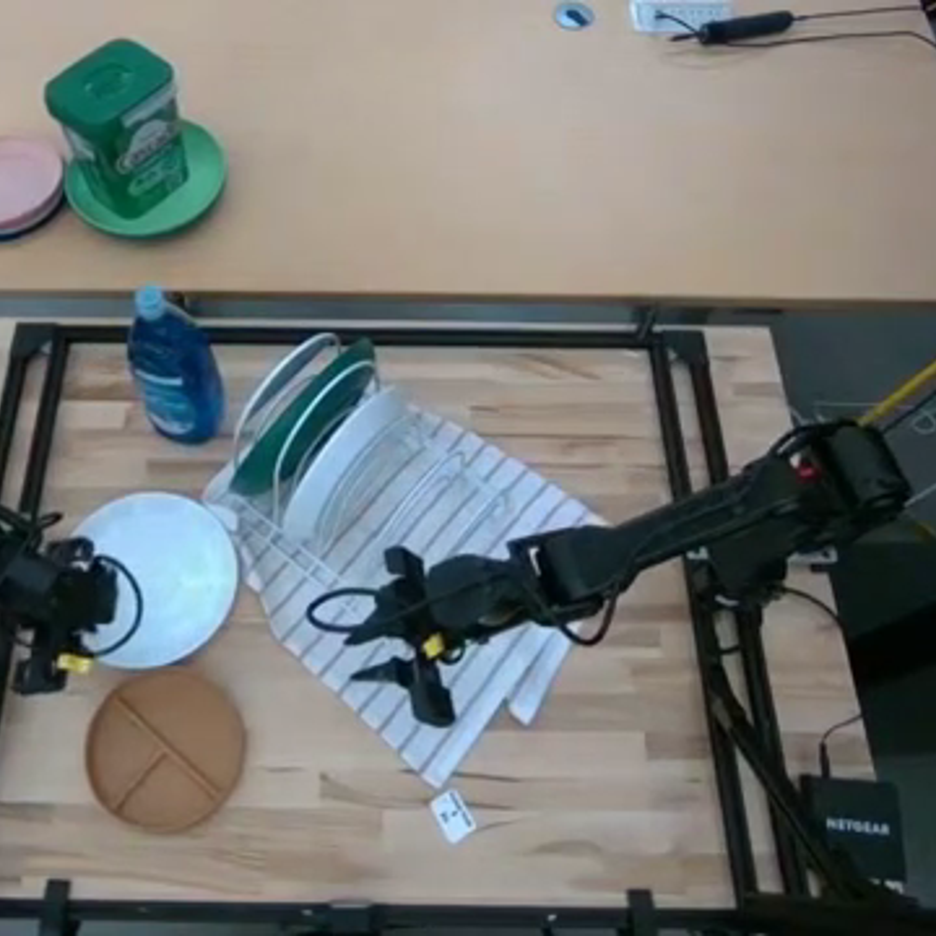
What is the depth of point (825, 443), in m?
0.696
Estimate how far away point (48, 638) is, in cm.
88.0
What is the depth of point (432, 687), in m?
0.774
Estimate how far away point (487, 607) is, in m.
0.697
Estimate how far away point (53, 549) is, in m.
0.943
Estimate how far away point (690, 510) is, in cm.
69.9
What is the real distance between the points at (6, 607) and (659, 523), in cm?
63.8
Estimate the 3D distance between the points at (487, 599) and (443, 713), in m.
0.142
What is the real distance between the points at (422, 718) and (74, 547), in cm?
44.1
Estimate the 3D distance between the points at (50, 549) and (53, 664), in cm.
14.7
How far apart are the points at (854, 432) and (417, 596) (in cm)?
39.7
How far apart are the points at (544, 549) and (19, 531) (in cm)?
50.0
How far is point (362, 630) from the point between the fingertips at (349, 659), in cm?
3.4
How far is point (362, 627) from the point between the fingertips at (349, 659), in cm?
3.6
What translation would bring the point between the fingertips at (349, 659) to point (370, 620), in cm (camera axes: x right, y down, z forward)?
2.2, -4.2, -0.8
